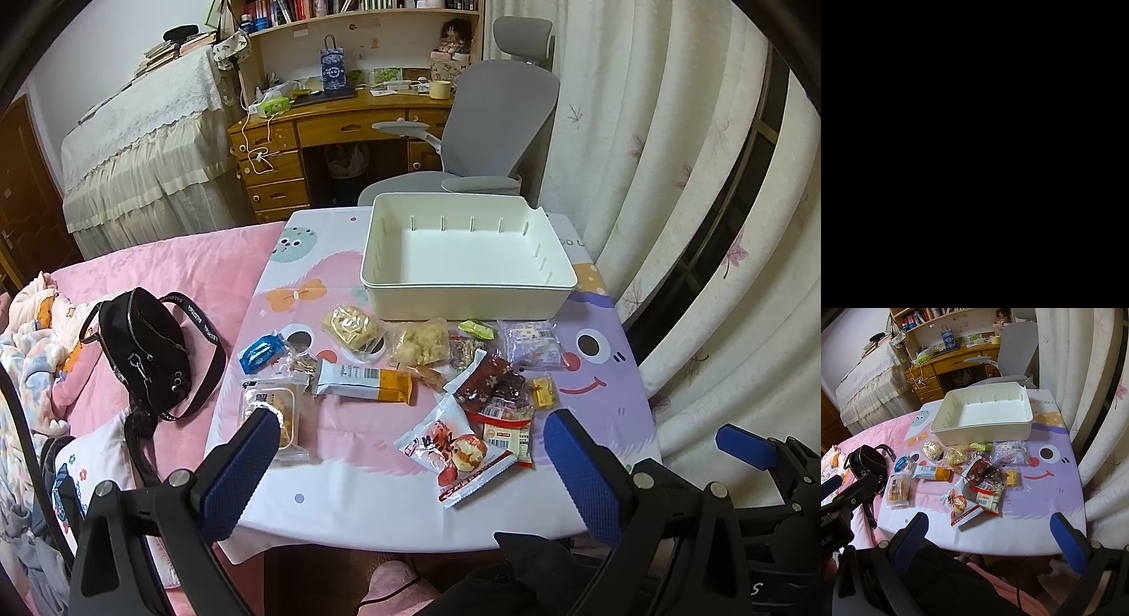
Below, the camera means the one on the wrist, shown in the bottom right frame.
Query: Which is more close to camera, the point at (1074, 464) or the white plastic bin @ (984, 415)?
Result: point at (1074, 464)
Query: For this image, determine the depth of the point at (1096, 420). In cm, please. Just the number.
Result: 32.4
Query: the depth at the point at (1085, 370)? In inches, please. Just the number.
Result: 9.6
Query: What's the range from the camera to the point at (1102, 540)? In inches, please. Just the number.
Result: 9.1
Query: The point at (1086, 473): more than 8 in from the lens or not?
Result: Yes.
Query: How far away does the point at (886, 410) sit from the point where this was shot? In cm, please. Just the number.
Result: 151.7
